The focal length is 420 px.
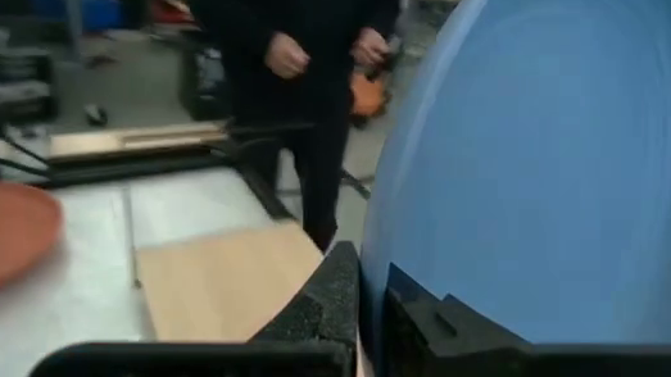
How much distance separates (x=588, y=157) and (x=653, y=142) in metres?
0.038

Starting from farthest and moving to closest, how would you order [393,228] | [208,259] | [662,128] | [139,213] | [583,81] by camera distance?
[139,213] > [208,259] > [662,128] > [583,81] > [393,228]

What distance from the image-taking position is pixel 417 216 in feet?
0.391

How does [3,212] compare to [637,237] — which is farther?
[3,212]

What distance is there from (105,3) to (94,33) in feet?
0.932

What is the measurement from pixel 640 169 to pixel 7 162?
66.9 cm

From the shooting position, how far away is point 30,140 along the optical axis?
59.4 cm

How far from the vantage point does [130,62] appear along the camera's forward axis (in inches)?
123.34

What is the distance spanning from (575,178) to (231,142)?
2.097ft

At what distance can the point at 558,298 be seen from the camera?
0.167 metres

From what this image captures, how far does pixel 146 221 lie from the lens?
53.9 centimetres

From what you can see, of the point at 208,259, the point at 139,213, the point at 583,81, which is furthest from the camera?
the point at 139,213

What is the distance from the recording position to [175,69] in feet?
10.386

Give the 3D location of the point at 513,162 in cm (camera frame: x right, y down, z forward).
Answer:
(5.8, -0.9, 13.8)

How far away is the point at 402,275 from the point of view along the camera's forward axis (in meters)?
0.084

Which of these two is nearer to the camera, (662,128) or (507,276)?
(507,276)

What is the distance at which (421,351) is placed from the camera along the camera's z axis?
6.2 centimetres

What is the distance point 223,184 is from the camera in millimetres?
647

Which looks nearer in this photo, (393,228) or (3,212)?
(393,228)

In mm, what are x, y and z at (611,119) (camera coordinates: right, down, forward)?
(102, -25, 157)

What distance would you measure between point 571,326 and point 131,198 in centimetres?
55.7

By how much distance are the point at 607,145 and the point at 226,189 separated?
54.7 centimetres

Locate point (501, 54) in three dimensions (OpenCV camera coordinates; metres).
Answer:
(0.047, -0.039, 0.121)
